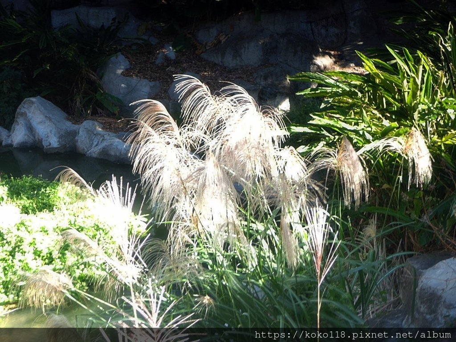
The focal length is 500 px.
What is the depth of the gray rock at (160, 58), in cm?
1312.5
